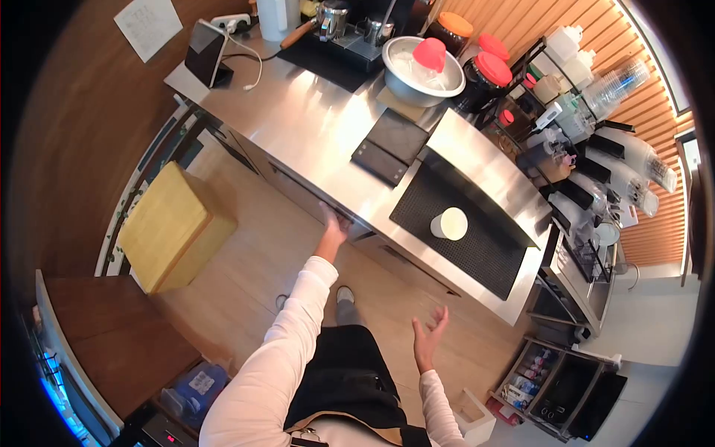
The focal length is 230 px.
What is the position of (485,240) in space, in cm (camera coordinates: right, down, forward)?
(35.9, 5.3, 56.9)

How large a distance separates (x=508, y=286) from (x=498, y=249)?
11.8 cm

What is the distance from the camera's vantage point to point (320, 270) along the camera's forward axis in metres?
0.43

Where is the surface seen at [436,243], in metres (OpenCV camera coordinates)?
(0.197, 0.054, 0.543)

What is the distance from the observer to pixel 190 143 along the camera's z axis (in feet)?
3.29

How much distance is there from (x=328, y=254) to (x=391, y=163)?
256mm

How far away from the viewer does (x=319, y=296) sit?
1.266ft

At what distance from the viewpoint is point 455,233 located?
0.47 m

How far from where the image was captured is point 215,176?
1.20m

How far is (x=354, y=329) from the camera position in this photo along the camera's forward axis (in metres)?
0.76

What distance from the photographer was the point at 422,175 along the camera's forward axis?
0.56 meters

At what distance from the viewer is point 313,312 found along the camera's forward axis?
35.0 cm

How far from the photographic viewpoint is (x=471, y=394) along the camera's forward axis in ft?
4.03

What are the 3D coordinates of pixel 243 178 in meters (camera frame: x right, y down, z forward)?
(-0.683, -0.257, 1.235)
